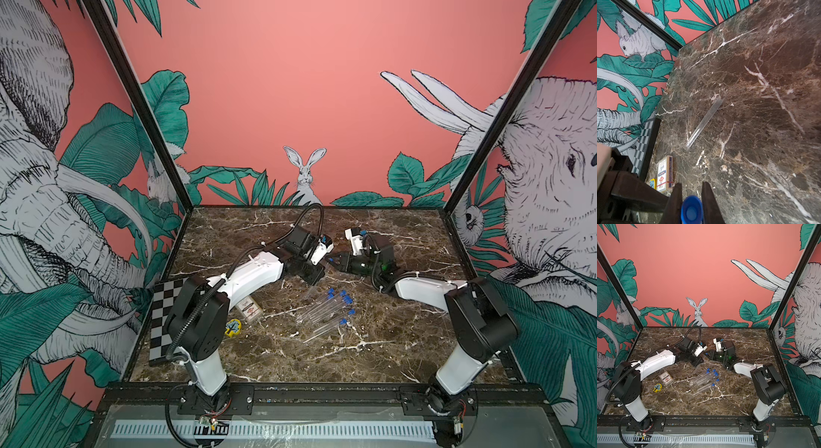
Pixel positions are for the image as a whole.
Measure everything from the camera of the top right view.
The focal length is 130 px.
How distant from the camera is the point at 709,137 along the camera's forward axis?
11.48 inches

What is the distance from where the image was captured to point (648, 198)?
3.87 inches

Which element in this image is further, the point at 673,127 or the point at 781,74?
the point at 673,127

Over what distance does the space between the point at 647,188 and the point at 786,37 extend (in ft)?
0.990

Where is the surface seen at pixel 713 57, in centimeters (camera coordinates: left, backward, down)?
(-1.0, -39.4, -15.3)

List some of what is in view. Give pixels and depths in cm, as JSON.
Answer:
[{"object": "blue stopper", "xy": [691, 211], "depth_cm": 7.3}]

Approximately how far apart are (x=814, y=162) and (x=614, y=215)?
214mm

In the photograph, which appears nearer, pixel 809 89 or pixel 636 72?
pixel 809 89

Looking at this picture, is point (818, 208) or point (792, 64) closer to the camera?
point (818, 208)

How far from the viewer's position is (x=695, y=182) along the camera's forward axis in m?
0.274

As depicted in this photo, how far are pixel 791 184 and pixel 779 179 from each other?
1.3 cm

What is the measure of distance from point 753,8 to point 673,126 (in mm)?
383

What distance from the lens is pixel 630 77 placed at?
550 millimetres

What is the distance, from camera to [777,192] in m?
0.178

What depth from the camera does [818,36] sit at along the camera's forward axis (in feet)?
0.702

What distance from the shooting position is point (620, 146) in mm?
556

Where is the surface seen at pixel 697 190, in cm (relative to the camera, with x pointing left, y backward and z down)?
(2.5, -26.2, 15.6)

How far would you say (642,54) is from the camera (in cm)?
57.6
